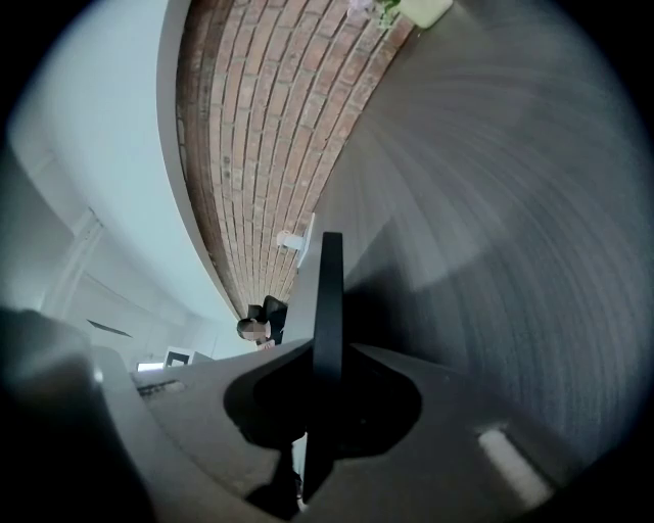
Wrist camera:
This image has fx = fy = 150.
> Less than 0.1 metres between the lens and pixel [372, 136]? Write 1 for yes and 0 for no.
0
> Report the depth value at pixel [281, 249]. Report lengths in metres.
About 1.005 metres from the camera.
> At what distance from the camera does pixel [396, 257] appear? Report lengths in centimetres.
Looks like 11.1 centimetres.
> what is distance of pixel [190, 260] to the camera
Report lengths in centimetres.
About 96.8 centimetres from the camera.
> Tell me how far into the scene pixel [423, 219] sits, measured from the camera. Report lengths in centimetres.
9.4 centimetres.
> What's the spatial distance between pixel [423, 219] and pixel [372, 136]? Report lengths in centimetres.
Straight line: 24.3 centimetres.
